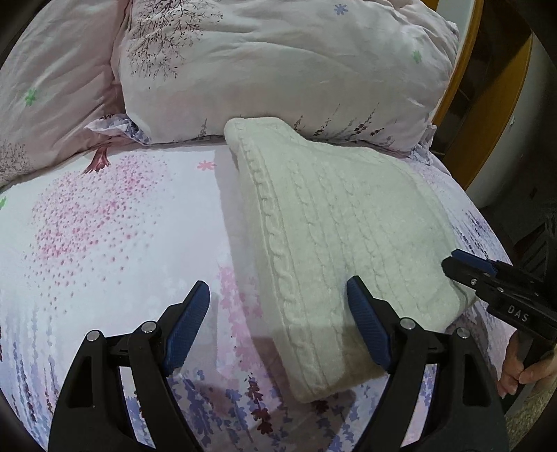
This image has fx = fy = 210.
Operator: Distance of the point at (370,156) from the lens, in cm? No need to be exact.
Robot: 24 centimetres
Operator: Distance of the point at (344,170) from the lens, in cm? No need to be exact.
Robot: 18 centimetres
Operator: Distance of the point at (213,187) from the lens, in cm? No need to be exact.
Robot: 19 centimetres
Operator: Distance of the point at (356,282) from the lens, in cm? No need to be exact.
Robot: 10 centimetres
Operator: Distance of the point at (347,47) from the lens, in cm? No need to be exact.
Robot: 17 centimetres
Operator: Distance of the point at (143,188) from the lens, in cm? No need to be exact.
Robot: 18 centimetres
